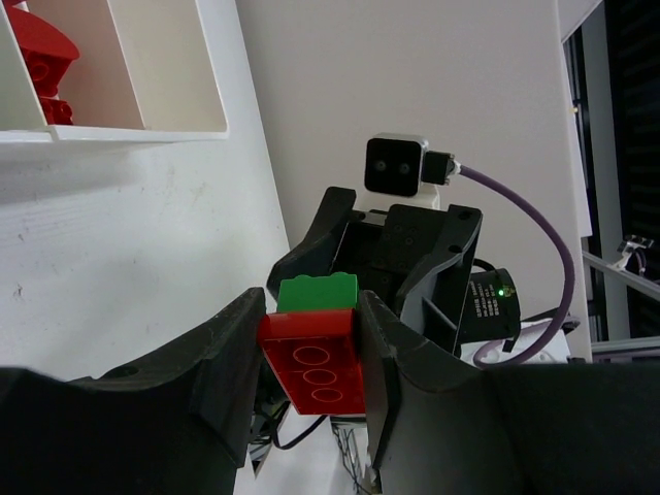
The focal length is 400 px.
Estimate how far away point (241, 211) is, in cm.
59.0
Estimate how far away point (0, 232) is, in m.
0.239
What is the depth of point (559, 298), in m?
0.773
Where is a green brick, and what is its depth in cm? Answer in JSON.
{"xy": [303, 293], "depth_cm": 15.1}
